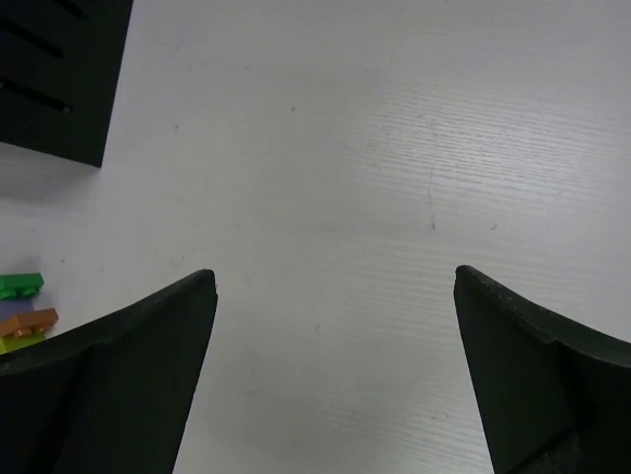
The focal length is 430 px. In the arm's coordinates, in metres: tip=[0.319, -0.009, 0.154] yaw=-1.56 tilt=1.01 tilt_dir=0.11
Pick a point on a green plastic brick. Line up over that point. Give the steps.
Green plastic brick: at (25, 286)
Going straight down, the gripper lands at: (374, 276)
Error right in the picture ≈ -0.247 m
Error up in the picture ≈ -0.004 m
Picture right, in the arm's axes = (cos(yaw), sin(yaw)) = (cos(-1.56), sin(-1.56)) = (0.011, -1.000)
Picture up, in the arm's axes = (-sin(yaw), cos(yaw)) = (1.000, 0.011)
Move = error right × picture right + error up × picture up = -0.247 × (0.011, -1.000) + (-0.004) × (1.000, 0.011) = (-0.007, 0.247) m
Goal = tip + move = (0.319, -0.009) + (-0.007, 0.247) = (0.312, 0.238) m
Distance to move = √((-0.007)² + 0.247²) = 0.247 m
Lined up before moving (within 0.02 m)? 0.247 ≥ 0.02, so no
